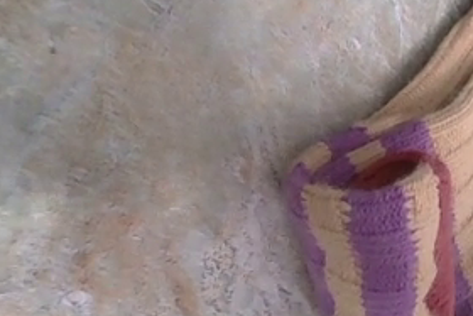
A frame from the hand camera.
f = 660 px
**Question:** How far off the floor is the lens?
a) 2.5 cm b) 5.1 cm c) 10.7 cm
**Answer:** c) 10.7 cm

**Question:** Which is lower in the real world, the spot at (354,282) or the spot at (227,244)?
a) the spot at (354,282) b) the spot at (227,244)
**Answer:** b) the spot at (227,244)

